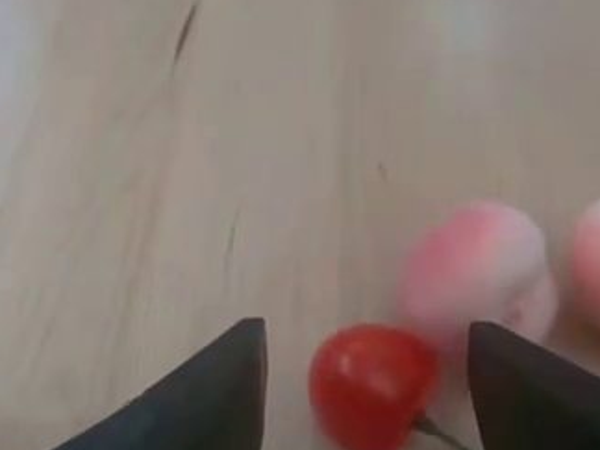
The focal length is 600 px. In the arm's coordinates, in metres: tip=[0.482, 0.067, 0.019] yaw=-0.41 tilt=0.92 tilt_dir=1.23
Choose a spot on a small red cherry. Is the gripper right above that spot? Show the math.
Small red cherry: pixel (371, 387)
Going straight down, the gripper lands at: (365, 373)
Gap right in the picture: about 0.001 m
Gap up in the picture: about -0.003 m
Picture right, in the arm's axes = (cos(yaw), sin(yaw)) = (cos(-0.41), sin(-0.41)) = (0.917, -0.399)
Picture up, in the arm's axes = (-sin(yaw), cos(yaw)) = (0.399, 0.917)
Move = gap right * picture right + gap up * picture up = 0.001 * (0.917, -0.399) + (-0.003) * (0.399, 0.917) = (0.000, -0.003) m
Target = tip + move = (0.482, 0.067) + (0.000, -0.003) = (0.482, 0.064) m
Length of the move = sqrt(0.000^2 + (-0.003)^2) = 0.003 m
Lined up (within 0.02 m)? 0.003 < 0.02, so yes
